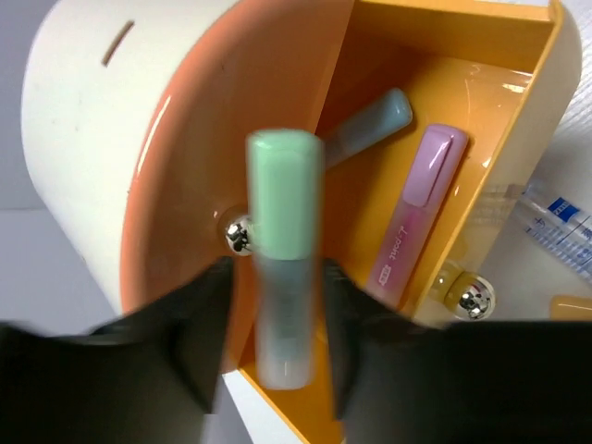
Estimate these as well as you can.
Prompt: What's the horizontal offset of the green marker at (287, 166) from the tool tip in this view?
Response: The horizontal offset in the image from the tool tip to the green marker is 0.2 in to the right.

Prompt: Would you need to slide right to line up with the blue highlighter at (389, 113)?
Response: Yes

